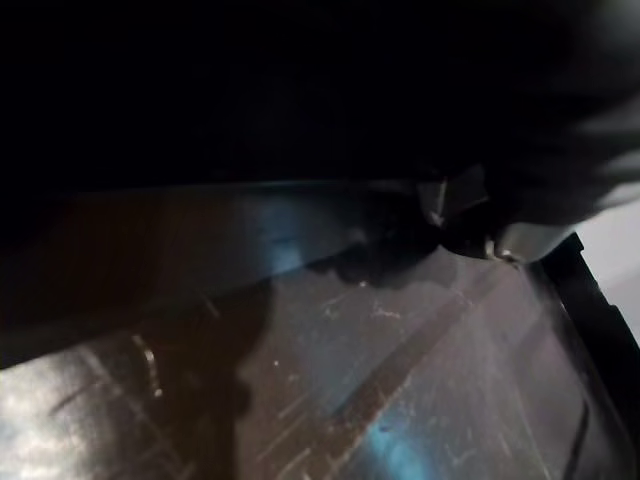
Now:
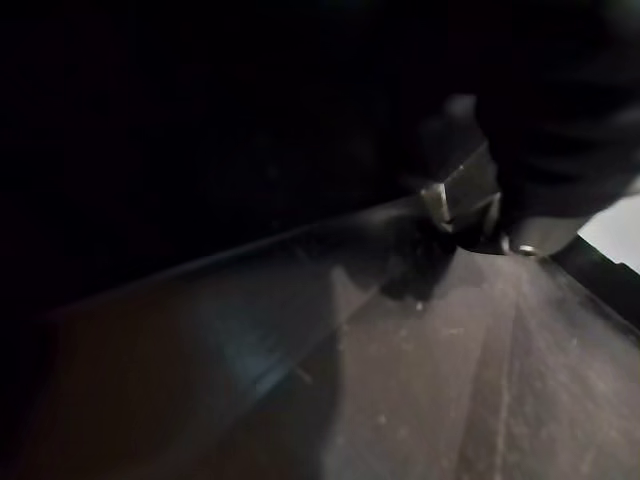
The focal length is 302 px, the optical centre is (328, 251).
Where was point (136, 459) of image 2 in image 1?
on the gripper
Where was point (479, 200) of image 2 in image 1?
on the gripper
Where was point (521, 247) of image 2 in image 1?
on the gripper
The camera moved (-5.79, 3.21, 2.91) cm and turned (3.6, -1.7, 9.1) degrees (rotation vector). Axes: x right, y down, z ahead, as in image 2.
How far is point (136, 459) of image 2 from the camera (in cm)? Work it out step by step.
In image 1: it moves with the camera, so can't triangulate
Depth by eye ≈ 3.7 cm
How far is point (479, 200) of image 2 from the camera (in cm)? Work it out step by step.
In image 1: it moves with the camera, so can't triangulate
Depth by eye ≈ 7.5 cm
